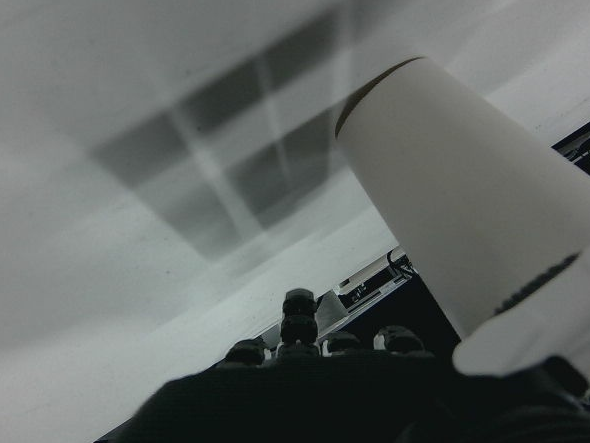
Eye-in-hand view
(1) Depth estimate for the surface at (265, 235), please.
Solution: The camera is 9.6 in from the surface at (265, 235).
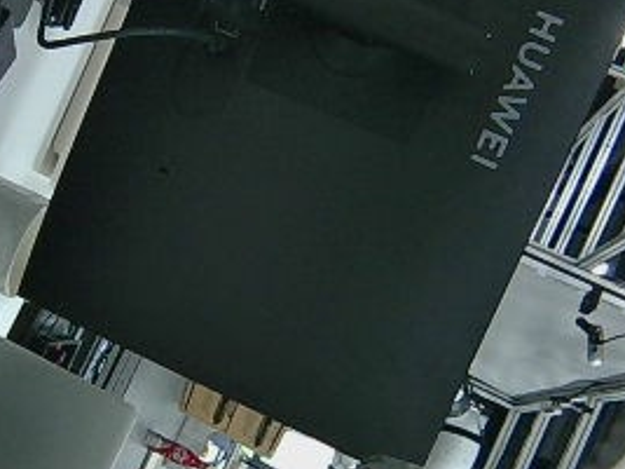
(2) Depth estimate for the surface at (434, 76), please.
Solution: The camera is 28.9 in from the surface at (434, 76).
